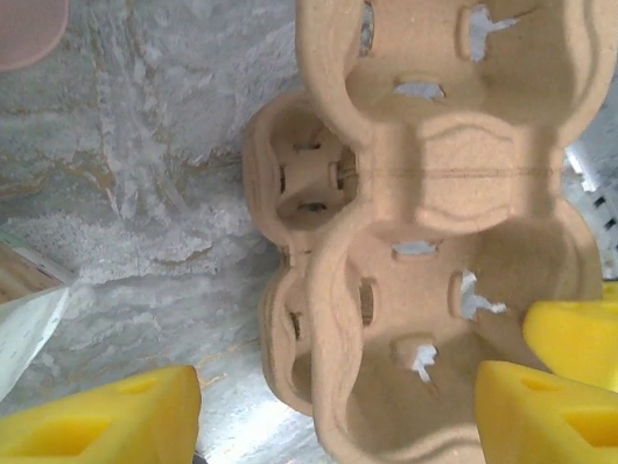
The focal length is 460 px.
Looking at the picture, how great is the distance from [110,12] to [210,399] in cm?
27.8

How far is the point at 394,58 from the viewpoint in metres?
0.173

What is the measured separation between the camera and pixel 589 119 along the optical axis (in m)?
0.146

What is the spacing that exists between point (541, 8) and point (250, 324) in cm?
26.9

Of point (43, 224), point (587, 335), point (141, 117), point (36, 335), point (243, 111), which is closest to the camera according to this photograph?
point (587, 335)

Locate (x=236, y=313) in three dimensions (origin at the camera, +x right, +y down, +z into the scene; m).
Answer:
(-0.053, 0.059, 0.338)

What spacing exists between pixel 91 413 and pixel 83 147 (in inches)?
10.71

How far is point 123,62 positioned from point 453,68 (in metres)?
0.236

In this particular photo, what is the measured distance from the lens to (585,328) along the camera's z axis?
14.3cm

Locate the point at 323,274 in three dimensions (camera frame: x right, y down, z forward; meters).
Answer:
(0.005, 0.013, 0.142)

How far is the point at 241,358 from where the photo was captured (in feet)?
1.109

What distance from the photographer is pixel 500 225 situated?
0.173 metres

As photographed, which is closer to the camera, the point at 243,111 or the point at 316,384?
the point at 316,384

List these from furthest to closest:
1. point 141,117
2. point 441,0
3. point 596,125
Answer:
point 596,125 → point 141,117 → point 441,0

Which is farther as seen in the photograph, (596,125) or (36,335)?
(596,125)

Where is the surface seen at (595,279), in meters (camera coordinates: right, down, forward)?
(0.100, 0.017, 0.155)

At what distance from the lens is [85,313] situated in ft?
0.995

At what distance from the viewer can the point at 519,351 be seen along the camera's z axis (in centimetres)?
17.1

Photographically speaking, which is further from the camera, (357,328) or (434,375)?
(434,375)

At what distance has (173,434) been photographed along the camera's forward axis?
0.270 ft

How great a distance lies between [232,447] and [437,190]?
27.2 centimetres

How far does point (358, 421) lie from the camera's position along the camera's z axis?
16.2cm

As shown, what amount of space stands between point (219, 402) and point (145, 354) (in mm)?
63
